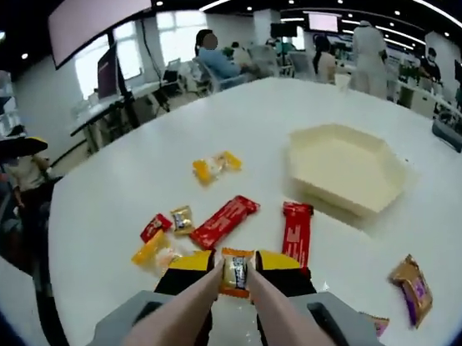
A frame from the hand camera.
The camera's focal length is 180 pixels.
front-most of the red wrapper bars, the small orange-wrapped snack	The small orange-wrapped snack.
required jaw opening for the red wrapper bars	2.8 cm.
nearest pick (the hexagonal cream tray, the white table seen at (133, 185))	The hexagonal cream tray.
